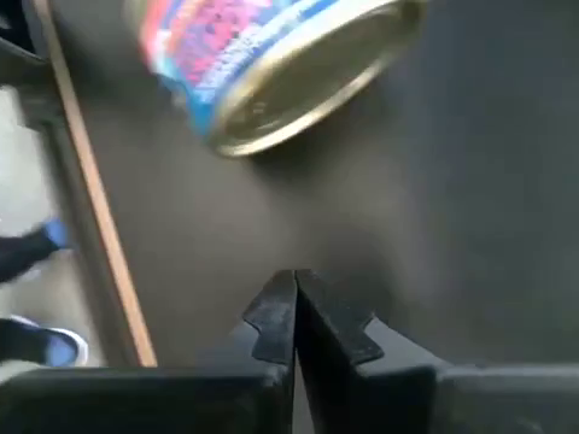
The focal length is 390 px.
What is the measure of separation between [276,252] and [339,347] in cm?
10.5

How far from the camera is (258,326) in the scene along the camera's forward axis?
70 millimetres

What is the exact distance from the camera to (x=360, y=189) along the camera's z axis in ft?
0.55

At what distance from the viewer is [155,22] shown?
0.338 feet

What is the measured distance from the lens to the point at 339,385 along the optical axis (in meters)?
0.07

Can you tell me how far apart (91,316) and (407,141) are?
16.4 cm

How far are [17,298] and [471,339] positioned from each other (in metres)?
1.25

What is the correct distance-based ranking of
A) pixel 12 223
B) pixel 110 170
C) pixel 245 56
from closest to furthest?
pixel 245 56 → pixel 110 170 → pixel 12 223

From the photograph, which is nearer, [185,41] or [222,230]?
[185,41]

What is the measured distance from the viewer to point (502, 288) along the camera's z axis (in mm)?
157

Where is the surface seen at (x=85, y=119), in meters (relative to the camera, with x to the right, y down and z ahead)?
(-0.102, -0.048, 0.187)

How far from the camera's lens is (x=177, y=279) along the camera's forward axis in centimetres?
17.5

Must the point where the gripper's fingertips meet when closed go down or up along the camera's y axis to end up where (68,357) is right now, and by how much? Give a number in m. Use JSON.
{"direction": "down", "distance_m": 0.361}

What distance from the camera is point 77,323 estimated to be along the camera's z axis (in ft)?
3.39

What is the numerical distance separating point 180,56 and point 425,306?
0.13 meters

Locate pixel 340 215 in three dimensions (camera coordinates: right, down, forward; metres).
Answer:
(0.021, -0.001, 0.167)

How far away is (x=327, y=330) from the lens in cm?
7.2

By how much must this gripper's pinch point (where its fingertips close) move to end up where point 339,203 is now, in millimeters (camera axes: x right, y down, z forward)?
(18, -24, 58)

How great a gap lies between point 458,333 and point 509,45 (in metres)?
0.12

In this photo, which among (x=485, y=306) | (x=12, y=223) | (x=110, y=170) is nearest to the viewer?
(x=485, y=306)

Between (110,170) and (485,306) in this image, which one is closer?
(485,306)

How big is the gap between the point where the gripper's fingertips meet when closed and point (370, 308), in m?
0.06

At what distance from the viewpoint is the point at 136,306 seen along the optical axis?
177mm

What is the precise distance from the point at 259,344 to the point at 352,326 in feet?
0.06

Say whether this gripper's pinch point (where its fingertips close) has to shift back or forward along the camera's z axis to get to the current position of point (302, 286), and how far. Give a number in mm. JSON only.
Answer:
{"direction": "back", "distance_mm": 19}

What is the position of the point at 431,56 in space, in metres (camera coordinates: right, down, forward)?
(0.058, -0.067, 0.166)

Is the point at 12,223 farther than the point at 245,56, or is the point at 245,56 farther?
the point at 12,223
